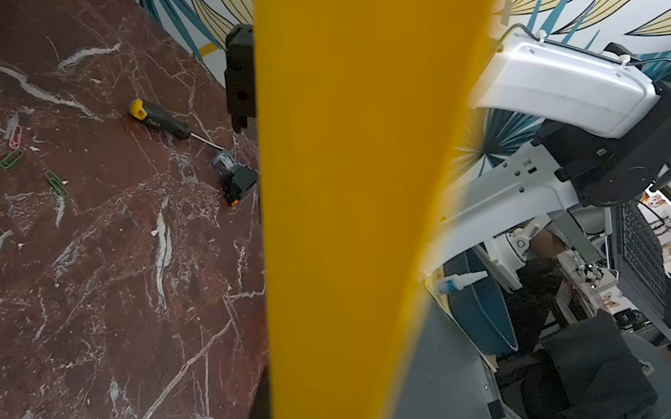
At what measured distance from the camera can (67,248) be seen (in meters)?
0.35

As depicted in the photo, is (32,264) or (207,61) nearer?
(32,264)

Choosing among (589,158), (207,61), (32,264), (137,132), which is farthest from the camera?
(207,61)

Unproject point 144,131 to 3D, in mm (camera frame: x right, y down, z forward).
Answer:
(-241, -92, 487)

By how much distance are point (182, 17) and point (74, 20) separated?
220 mm

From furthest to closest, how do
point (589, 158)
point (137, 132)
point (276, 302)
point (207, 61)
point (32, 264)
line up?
point (207, 61)
point (137, 132)
point (589, 158)
point (32, 264)
point (276, 302)

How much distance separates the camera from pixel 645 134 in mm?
404

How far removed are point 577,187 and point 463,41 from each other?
1.544ft

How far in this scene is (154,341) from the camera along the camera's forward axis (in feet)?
1.25

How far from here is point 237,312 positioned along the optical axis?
48.0cm

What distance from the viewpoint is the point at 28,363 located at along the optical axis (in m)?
0.29

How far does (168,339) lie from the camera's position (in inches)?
15.45

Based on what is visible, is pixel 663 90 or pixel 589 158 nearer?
pixel 663 90

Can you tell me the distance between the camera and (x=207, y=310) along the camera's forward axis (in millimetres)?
446

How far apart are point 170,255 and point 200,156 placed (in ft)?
0.55

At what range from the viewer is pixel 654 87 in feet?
1.27

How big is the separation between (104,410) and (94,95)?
0.31 meters

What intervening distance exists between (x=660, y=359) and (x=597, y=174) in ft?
8.33

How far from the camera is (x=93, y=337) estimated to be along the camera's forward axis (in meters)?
0.33

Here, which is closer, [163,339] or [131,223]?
[163,339]

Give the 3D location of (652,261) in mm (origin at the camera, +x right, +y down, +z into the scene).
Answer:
(581, 80, 878)

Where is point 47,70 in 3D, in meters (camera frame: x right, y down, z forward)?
(-0.317, -0.141, 0.405)

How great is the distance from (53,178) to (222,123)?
0.31 m
